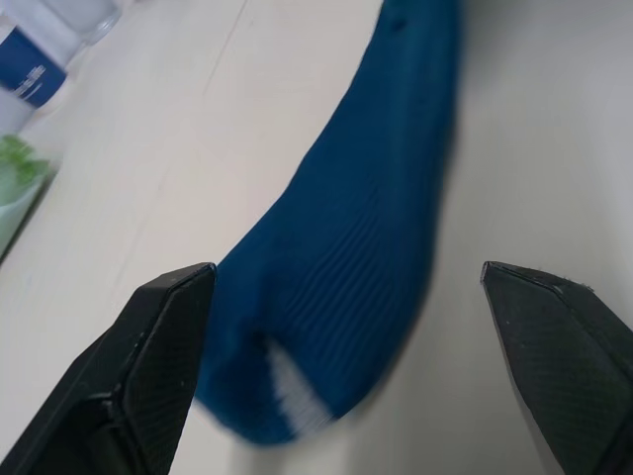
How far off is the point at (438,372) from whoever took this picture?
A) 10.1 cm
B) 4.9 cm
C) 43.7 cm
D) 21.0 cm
A
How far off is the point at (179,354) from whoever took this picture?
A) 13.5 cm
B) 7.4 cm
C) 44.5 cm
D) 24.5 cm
B
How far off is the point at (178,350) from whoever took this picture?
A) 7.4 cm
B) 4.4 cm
A
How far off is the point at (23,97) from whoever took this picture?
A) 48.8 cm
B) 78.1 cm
A
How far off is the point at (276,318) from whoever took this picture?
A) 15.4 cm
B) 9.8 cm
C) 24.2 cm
B
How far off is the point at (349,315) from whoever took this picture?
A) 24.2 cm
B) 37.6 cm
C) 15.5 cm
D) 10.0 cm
D
